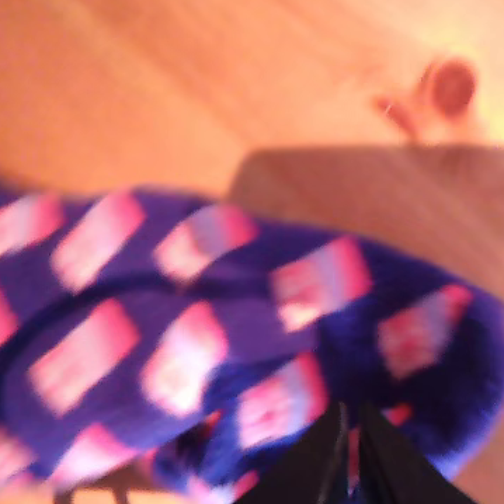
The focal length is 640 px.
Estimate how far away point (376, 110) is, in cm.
17.8
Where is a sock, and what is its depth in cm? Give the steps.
Location: (166, 327)
Edge pixels: (197, 197), (197, 500)
Apparent size = 500 - 197 = 303 px
Physical size: about 7.1 cm
Depth = focal length * physical size / apparent size = 640 * 7.1 / 303 = 15.0 cm
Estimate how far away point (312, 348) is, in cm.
14.3
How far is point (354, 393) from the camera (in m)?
0.141
